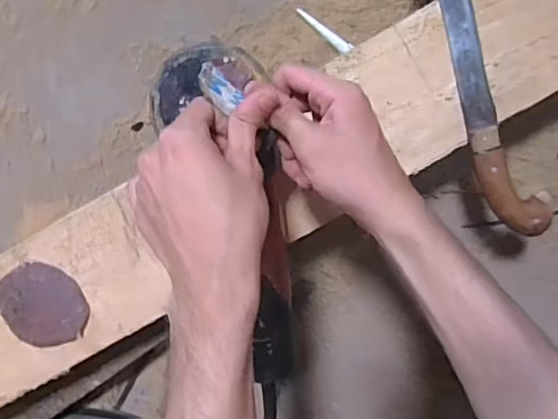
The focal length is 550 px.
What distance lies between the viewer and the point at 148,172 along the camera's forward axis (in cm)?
32.9

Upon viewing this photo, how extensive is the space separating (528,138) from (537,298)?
17.9 centimetres

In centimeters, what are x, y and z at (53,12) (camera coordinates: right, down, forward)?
(-24.3, -21.4, 60.7)

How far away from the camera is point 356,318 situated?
63.4 cm

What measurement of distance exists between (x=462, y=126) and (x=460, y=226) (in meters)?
0.16

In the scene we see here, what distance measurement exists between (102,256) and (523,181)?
0.45 m

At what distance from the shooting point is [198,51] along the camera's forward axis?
14.57 inches

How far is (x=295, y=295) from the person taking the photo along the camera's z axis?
0.64 m

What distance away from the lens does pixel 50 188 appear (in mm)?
636

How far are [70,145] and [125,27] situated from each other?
145 mm

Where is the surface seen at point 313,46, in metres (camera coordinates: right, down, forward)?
(0.039, -0.175, 0.590)

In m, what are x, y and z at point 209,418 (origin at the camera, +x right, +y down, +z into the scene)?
(-0.033, 0.101, 0.273)

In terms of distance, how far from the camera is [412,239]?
328 millimetres

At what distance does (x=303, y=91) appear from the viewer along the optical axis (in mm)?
368

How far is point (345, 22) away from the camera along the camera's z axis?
58.5 centimetres

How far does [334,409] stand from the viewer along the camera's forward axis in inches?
25.67

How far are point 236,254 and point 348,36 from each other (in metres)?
0.37

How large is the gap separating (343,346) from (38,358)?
320mm
